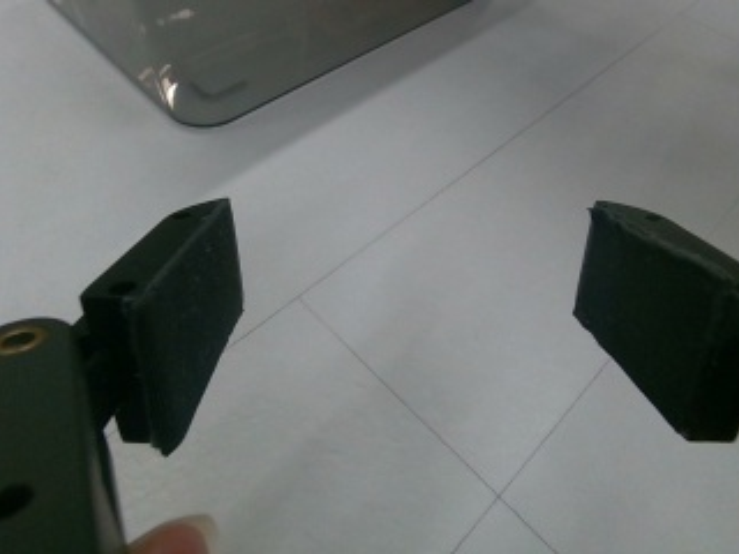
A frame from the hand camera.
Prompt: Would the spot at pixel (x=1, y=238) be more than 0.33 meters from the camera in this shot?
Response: no

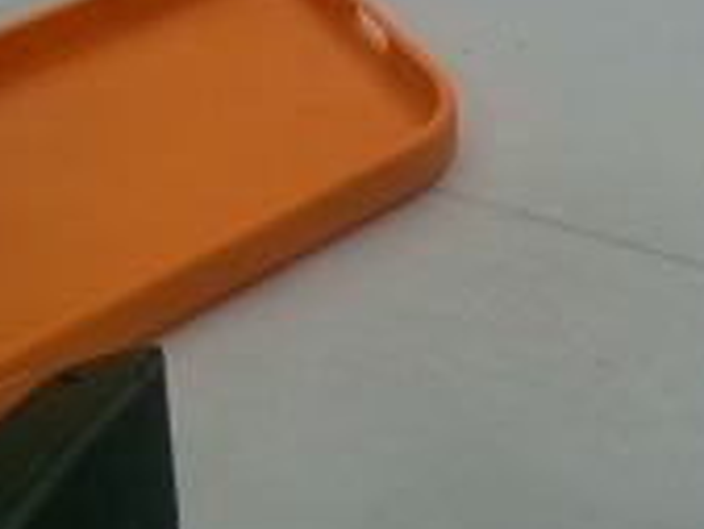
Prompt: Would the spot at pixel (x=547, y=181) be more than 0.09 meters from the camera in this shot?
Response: yes

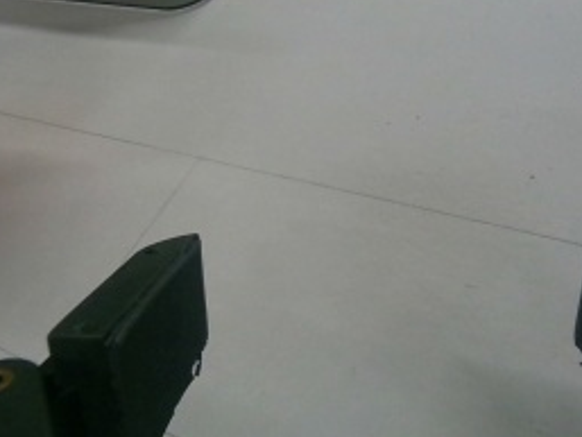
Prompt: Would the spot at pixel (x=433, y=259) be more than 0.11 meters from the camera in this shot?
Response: yes

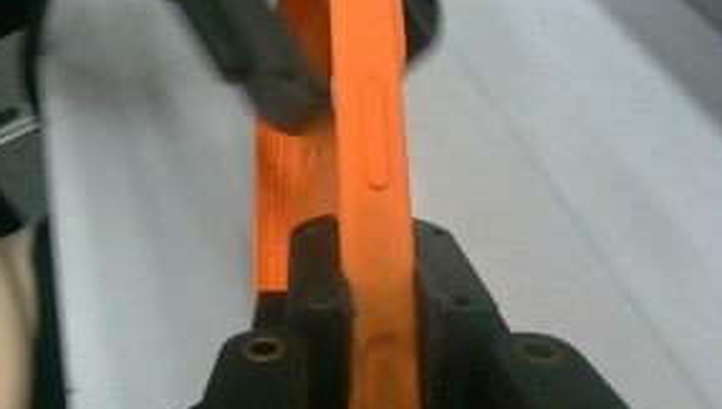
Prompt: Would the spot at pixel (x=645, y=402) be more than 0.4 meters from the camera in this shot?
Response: no

